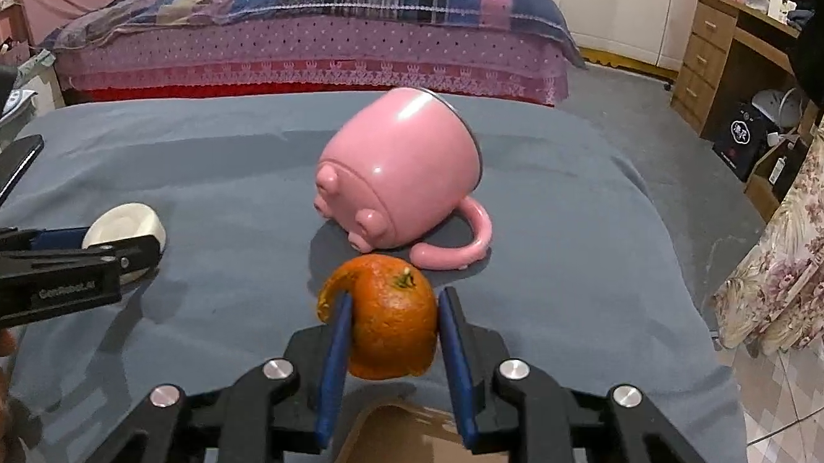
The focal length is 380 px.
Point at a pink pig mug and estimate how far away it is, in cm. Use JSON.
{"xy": [399, 171], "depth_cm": 18.1}
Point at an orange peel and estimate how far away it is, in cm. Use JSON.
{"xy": [393, 322], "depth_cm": 11.0}
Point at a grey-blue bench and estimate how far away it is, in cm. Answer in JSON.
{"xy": [220, 177], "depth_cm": 25.9}
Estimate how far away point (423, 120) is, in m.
0.189
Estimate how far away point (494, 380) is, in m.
0.074
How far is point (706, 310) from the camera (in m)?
0.705
